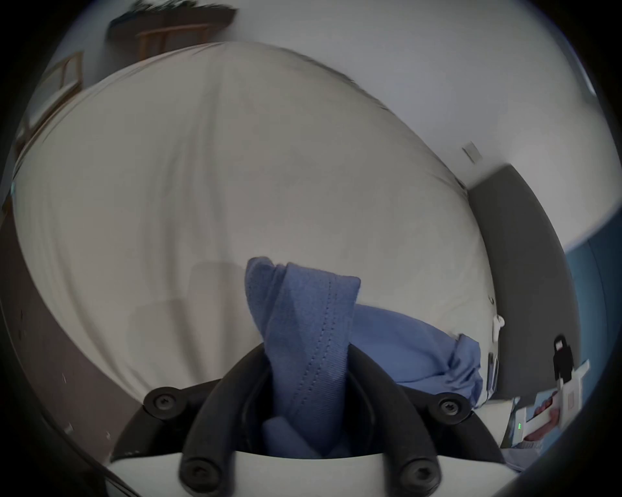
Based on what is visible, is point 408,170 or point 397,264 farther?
point 408,170

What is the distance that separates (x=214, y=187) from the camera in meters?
0.23

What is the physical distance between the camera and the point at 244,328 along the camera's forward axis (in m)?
0.19

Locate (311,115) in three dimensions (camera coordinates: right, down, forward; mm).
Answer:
(0, -372, 427)

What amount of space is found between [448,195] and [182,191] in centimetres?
103.0

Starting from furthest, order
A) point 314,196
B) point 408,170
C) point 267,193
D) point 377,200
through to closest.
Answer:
point 408,170 > point 377,200 > point 314,196 > point 267,193

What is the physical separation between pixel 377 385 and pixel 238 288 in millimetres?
181

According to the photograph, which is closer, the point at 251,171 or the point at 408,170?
the point at 251,171

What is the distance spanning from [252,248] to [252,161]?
156 mm

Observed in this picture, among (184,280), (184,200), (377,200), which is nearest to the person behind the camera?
(184,280)

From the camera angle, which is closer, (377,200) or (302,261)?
(302,261)

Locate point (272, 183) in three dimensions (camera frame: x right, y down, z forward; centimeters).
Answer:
(-6.2, -10.5, 27.6)

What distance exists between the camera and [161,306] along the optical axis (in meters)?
0.16

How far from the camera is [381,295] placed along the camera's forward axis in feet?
0.94

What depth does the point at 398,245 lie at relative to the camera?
0.36 m

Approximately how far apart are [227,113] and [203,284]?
0.35 m

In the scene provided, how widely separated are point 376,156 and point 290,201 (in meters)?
0.37

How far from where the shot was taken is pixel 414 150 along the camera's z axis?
0.76 m

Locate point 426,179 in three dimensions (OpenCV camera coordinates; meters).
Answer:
(0.487, -0.297, 0.645)

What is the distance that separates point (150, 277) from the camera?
0.16 m

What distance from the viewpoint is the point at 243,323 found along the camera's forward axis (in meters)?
0.19

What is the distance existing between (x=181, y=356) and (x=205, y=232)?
15.2 cm

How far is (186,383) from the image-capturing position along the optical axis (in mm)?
142
